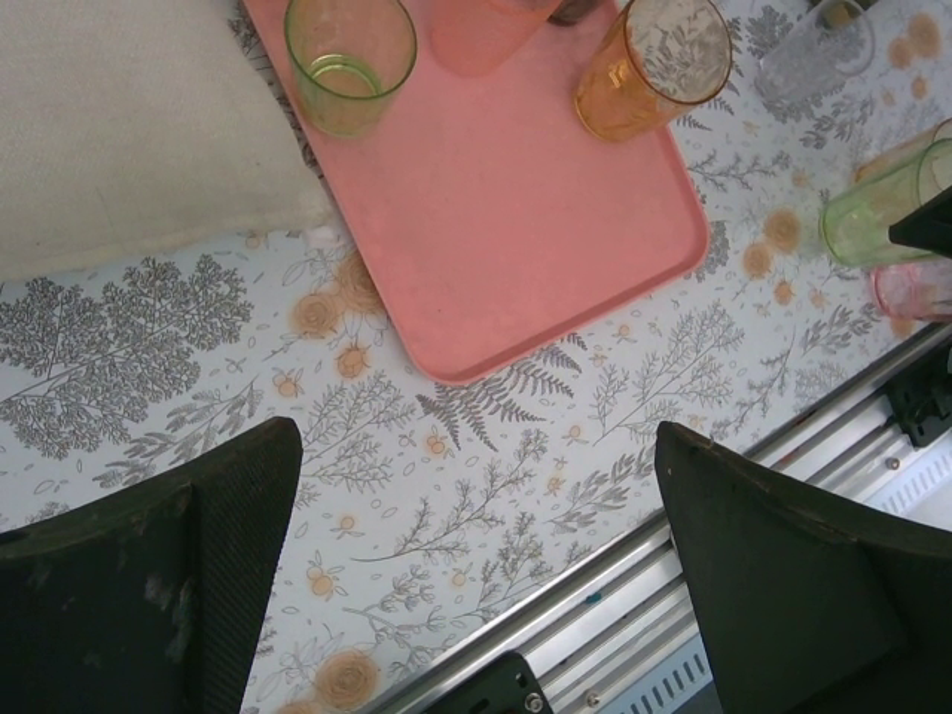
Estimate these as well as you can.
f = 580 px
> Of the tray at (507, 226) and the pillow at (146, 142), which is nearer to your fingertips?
the pillow
